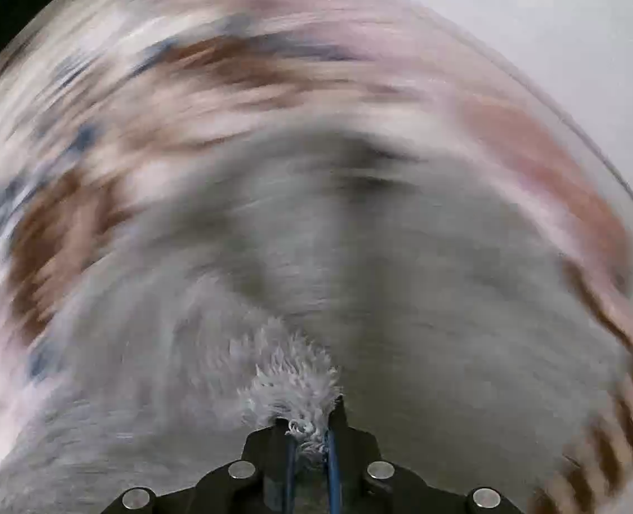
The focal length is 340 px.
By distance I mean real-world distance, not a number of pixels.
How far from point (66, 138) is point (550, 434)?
28.2 cm

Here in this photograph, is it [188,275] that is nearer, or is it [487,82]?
[188,275]

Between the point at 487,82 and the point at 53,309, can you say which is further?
the point at 487,82

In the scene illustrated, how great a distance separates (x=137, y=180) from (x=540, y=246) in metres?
0.19

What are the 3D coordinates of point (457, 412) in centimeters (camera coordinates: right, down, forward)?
(5.1, 5.4, 10.6)

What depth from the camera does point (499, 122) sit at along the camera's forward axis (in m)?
0.17

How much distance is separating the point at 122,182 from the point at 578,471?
9.58 inches

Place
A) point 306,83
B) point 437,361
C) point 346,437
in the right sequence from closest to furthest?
point 346,437 → point 437,361 → point 306,83

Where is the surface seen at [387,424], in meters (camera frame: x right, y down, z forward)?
(0.024, 0.056, 0.104)

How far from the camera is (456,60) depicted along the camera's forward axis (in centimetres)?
19.9

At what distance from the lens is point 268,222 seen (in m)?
0.13

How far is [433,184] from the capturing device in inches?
5.59

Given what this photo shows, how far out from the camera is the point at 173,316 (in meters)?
0.12

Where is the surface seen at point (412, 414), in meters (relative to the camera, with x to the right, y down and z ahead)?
(0.033, 0.053, 0.105)

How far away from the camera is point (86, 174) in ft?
0.46

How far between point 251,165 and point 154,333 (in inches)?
3.08

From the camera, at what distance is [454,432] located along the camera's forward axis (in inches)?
4.07

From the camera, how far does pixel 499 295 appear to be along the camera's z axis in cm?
12.4

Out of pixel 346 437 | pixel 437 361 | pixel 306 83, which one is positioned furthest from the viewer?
pixel 306 83

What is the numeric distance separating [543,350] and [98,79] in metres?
0.29

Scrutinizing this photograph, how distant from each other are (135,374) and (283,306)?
6.0 centimetres

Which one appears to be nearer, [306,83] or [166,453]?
[166,453]

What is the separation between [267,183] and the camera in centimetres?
13.8
